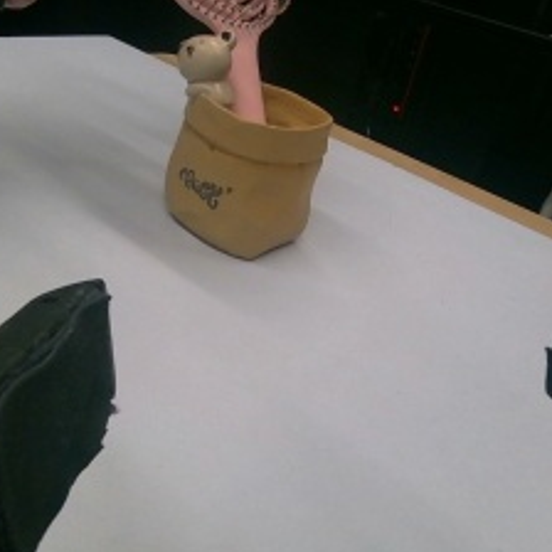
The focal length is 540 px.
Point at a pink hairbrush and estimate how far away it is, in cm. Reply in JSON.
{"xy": [235, 3], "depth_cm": 29.8}
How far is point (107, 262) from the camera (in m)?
0.267
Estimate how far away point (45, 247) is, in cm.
26.7
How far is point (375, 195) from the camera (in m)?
0.409
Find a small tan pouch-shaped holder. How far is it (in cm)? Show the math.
Location: (242, 168)
Edges: (172, 149), (310, 186)
Size in pixels = √((310 − 172)² + (186 − 149)²) = 143 px
Actual size ≈ 7.7 cm
Distance = focal length × actual size / size in pixels = 540 × 7.7 / 143 = 29.1 cm
